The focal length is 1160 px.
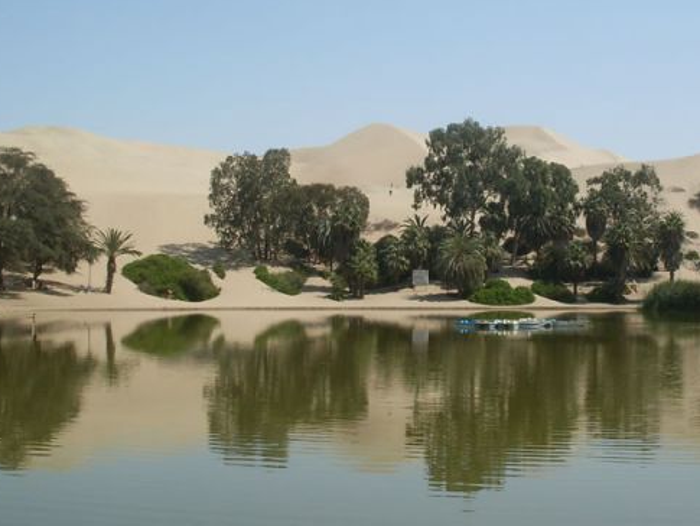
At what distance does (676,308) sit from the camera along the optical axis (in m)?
65.1

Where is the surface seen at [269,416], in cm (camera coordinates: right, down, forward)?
(-153, 292, 2244)

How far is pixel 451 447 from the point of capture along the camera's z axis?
1869 centimetres

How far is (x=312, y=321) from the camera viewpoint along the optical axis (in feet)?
197

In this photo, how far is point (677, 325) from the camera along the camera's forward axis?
54971 mm

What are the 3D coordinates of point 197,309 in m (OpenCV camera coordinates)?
(-8.85, 2.71, 68.54)

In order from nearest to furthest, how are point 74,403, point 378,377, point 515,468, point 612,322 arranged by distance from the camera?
point 515,468
point 74,403
point 378,377
point 612,322

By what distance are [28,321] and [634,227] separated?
39456 millimetres

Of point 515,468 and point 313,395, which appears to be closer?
point 515,468

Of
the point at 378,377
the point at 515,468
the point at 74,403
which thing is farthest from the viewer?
the point at 378,377

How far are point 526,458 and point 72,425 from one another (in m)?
8.31

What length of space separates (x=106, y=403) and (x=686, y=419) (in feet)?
37.9

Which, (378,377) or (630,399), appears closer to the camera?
(630,399)

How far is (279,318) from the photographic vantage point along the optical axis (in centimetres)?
6222

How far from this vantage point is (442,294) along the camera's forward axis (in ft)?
254

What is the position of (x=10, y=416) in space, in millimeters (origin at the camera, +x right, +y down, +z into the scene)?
(-6233, 2826, 22108)

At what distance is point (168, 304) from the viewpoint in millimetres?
70184

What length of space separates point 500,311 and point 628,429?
1861 inches

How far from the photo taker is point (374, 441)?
19.4 m

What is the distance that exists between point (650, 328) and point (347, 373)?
82.3 feet

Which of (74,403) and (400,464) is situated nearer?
(400,464)

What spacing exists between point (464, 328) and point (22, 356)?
21.6 metres

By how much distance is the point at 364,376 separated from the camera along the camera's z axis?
99.5 ft
